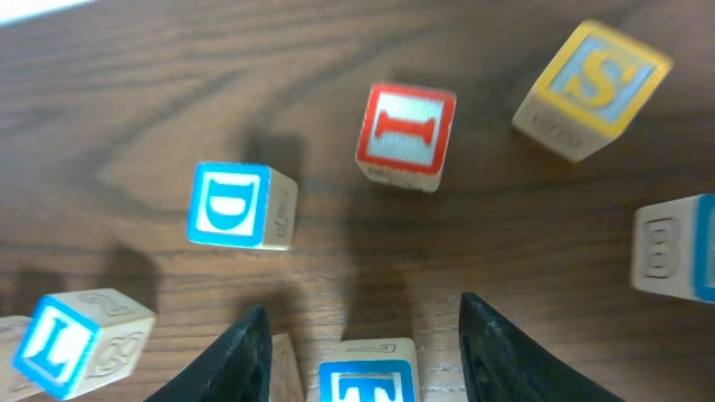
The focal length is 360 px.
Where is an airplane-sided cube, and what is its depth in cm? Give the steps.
Position in the image: (403, 143)
Endpoints: (362, 126), (447, 143)
Apparent span = √((447 - 362)² + (143 - 126)²) = 87 px
Actual span ≈ 2.9 cm
Distance from the camera = focal length × actual span / apparent span = 360 × 2.9 / 87 = 12.0 cm
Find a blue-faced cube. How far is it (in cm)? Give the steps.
Position in the image: (244, 197)
Endpoints: (191, 201), (295, 209)
Apparent span = √((295 - 191)² + (209 - 201)²) = 104 px
Actual span ≈ 4.0 cm
Distance from the camera = focal length × actual span / apparent span = 360 × 4.0 / 104 = 13.8 cm
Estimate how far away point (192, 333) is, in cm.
15.8
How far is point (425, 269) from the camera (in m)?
0.144
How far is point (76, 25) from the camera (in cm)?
20.1
